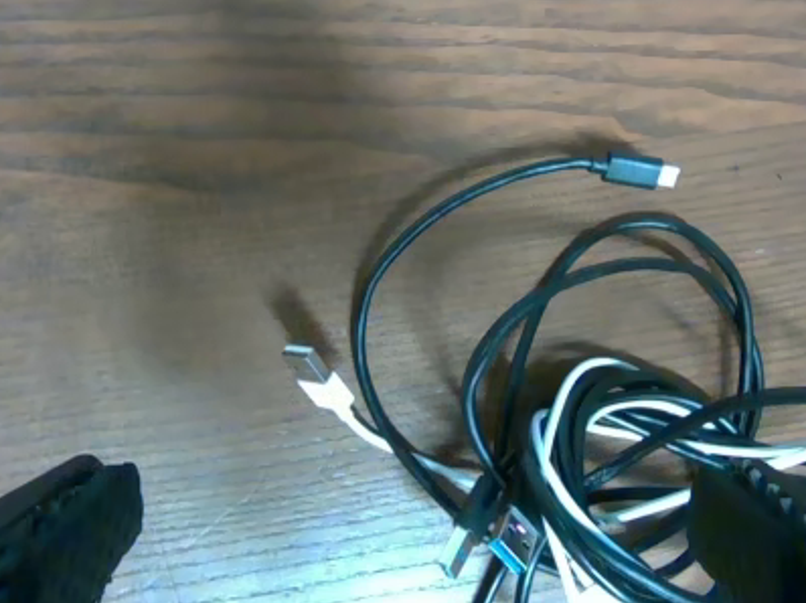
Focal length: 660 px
Q1. Which way, left or right, would the metal USB plug located at x=308, y=365 travel in the picture if someone kicked it straight away from the small plug located at x=642, y=173?
A1. left

Q2. From the point of view of a person staring straight into this camera, is the small plug located at x=642, y=173 toward their left or right?
A2. left

